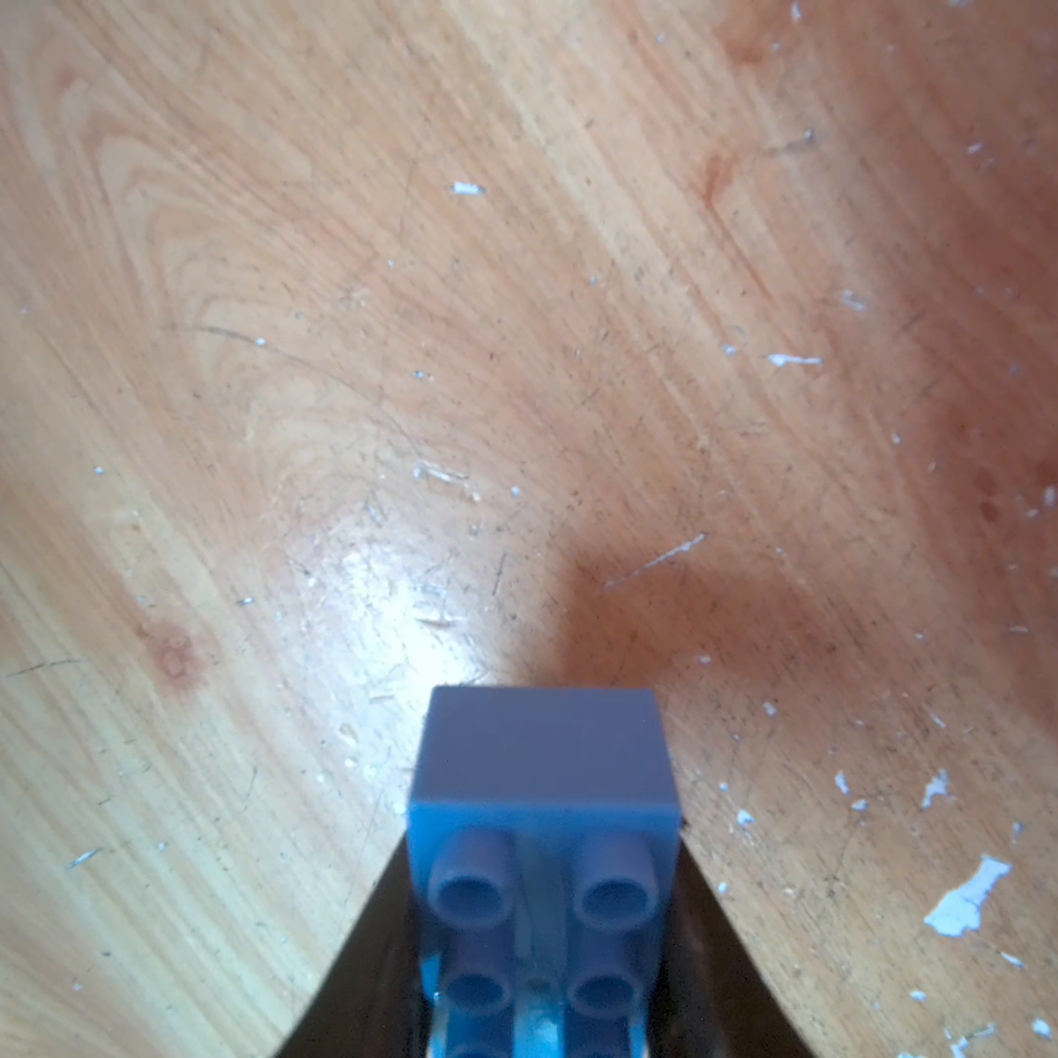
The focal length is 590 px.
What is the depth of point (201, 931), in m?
0.14
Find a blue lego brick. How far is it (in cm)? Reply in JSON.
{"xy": [543, 817], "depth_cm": 7.1}
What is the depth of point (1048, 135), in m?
0.10
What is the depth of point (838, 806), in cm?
12.0
